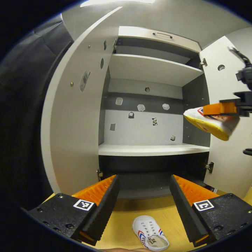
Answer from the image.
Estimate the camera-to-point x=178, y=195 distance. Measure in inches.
3.3
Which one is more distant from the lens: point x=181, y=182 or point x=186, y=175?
point x=186, y=175
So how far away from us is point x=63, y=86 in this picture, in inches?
4.7
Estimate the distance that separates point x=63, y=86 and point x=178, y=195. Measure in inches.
7.7
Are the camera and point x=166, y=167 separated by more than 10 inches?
Yes.
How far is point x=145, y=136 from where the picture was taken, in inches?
26.8
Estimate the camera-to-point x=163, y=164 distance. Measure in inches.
23.9
